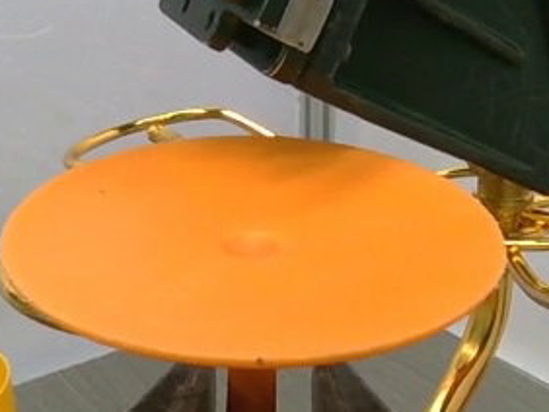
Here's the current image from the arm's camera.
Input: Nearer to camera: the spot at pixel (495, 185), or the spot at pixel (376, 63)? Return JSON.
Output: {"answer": "spot at pixel (376, 63)"}
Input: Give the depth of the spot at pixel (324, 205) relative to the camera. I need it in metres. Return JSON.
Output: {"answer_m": 0.128}
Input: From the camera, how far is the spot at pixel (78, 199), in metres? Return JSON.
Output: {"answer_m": 0.127}
